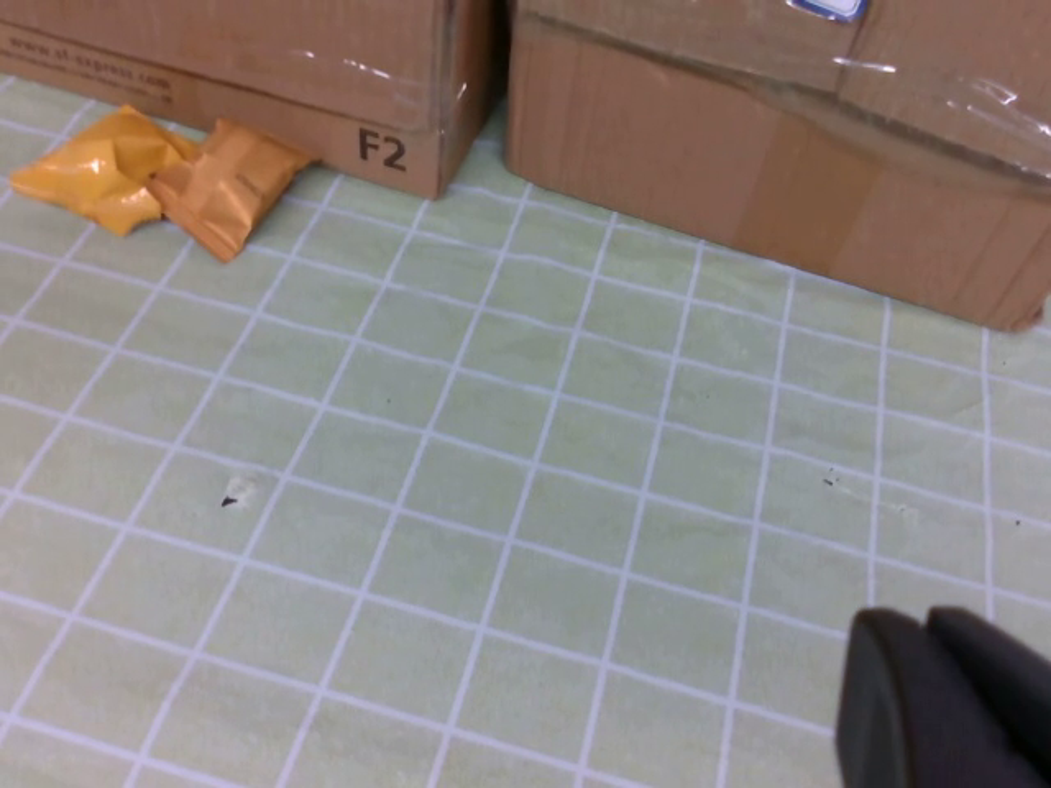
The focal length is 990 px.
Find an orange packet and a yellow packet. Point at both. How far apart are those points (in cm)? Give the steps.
Orange packet: at (217, 196), depth ≈ 48.7 cm
Yellow packet: at (96, 176), depth ≈ 48.8 cm
Offset in the image plane ≈ 5.9 cm
Depth offset = 48.8 − 48.7 = 0.1 cm
Total distance = √(offset in the image plane² + depth offset²) = √(5.9² + 0.1²) = 5.9 cm
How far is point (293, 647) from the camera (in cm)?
37.1
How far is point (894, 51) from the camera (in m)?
0.410
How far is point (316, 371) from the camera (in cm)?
45.2
